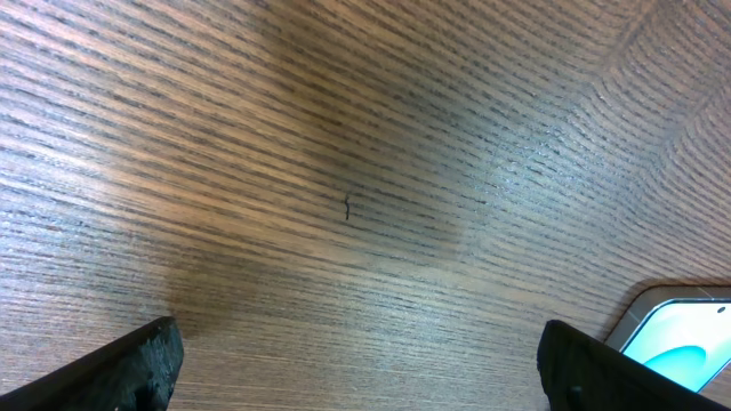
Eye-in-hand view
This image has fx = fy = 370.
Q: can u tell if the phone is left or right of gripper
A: Right.
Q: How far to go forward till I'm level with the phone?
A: Approx. 0.037 metres.
